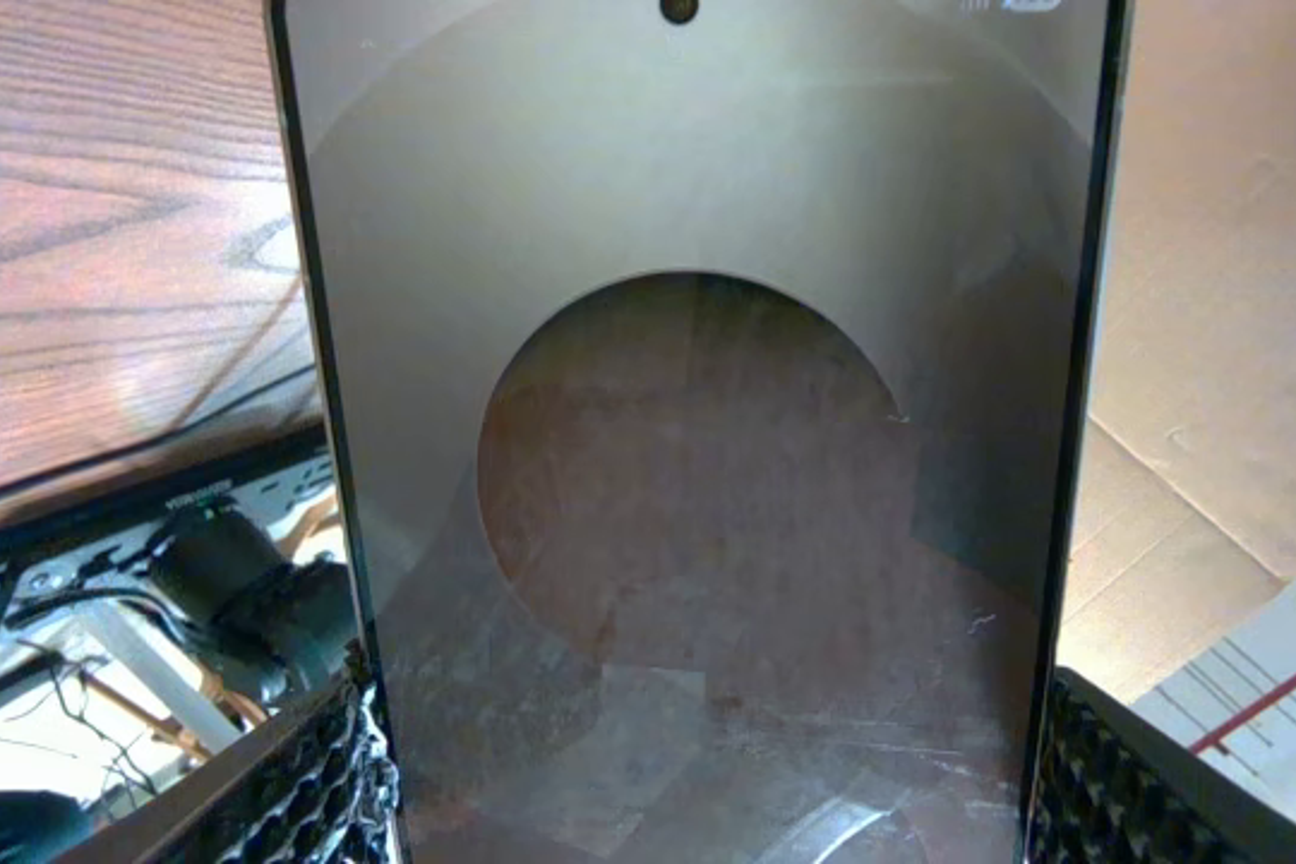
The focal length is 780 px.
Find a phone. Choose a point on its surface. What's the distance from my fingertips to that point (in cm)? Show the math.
Where the fingertips would meet: at (720, 709), depth ≈ 9.5 cm
Phone: at (699, 226), depth ≈ 7.8 cm
Forward = object depth - fingertip depth = 7.8 - 9.5 = -1.7 cm
Right of the fingertips ≈ -0.2 cm
Down from the fingertips ≈ -5.4 cm
Straight-line distance = sqrt(forward^2 + right^2 + down^2) = sqrt((-1.7)^2 + (-0.2)^2 + (-5.4)^2) = 5.7 cm
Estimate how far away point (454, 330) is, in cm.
8.2
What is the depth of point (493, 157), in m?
0.077
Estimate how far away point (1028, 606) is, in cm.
8.8
